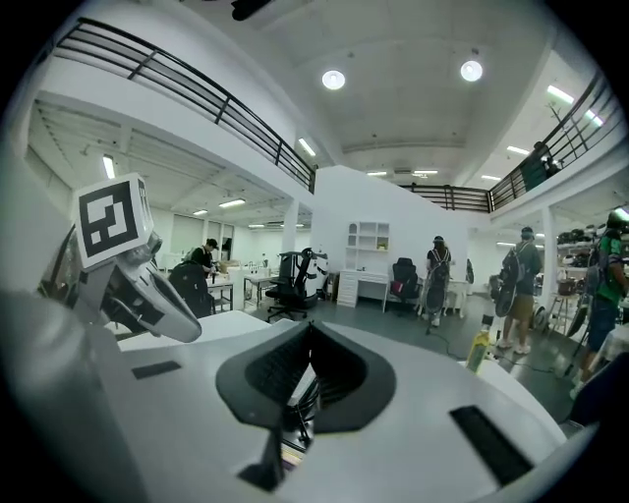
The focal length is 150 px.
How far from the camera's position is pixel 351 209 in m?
3.494

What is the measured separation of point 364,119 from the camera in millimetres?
4167

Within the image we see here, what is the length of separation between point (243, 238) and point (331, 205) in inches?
188.71

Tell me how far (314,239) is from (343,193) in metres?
1.409

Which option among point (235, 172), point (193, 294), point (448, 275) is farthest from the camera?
point (235, 172)

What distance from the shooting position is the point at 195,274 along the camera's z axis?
955 mm

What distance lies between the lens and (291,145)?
3.630 meters

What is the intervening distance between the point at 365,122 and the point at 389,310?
612.2cm

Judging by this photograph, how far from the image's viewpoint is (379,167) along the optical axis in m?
6.591

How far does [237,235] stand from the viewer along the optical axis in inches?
248.73

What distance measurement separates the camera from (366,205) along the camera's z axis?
335.6 centimetres

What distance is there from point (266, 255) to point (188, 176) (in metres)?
4.765

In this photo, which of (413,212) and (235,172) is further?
(413,212)

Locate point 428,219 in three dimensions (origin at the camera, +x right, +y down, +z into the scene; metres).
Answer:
(2.556, -0.676, 2.853)

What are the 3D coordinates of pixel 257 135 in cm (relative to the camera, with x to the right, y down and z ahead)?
(-117.6, -231.2, 244.2)

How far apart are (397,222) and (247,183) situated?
11.768 feet

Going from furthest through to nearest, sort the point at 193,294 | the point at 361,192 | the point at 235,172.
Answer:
1. the point at 361,192
2. the point at 235,172
3. the point at 193,294

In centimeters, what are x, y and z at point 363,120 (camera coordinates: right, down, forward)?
(173.2, -467.4, 421.4)

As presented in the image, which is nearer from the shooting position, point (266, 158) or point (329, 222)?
point (266, 158)

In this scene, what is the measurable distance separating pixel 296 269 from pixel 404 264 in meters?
2.251

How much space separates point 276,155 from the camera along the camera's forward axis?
2942 mm

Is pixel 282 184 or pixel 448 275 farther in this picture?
pixel 282 184

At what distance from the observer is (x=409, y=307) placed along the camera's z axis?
2.890 metres
